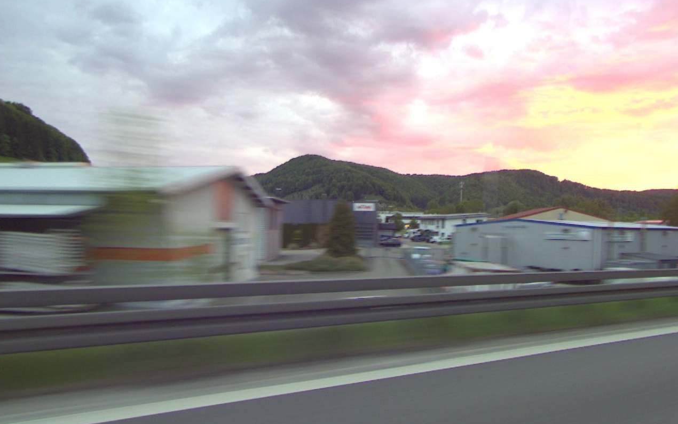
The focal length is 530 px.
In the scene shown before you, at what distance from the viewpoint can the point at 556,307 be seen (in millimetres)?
9791

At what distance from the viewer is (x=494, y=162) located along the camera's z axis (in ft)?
86.5

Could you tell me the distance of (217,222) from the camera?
3312 cm

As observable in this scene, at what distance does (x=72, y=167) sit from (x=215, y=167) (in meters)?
10.7

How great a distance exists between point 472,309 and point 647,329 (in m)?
3.82

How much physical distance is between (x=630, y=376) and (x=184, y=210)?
78.1ft

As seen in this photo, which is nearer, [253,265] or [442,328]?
[442,328]

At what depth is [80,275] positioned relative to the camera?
20.9m

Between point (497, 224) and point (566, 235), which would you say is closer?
point (566, 235)

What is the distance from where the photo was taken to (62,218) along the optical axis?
20.6m

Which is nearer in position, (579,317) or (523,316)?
(523,316)

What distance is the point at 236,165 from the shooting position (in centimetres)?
3511

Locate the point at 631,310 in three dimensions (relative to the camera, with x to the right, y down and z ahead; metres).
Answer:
(5.86, 1.93, 11.25)

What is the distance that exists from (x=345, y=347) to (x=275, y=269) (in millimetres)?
48248

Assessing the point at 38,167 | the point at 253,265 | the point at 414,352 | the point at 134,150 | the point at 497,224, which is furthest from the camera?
the point at 497,224

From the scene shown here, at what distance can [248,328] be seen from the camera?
5679 millimetres

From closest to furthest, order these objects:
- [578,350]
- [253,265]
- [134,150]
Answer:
[578,350] → [134,150] → [253,265]

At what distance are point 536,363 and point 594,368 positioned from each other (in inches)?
24.6

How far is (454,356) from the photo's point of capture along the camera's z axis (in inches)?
274

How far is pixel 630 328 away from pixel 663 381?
395 cm

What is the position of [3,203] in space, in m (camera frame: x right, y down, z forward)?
(-15.40, -0.41, 22.66)

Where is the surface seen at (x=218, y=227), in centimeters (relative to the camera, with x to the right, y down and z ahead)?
(-785, 95, 3335)

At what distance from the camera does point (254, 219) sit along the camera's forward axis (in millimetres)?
44067
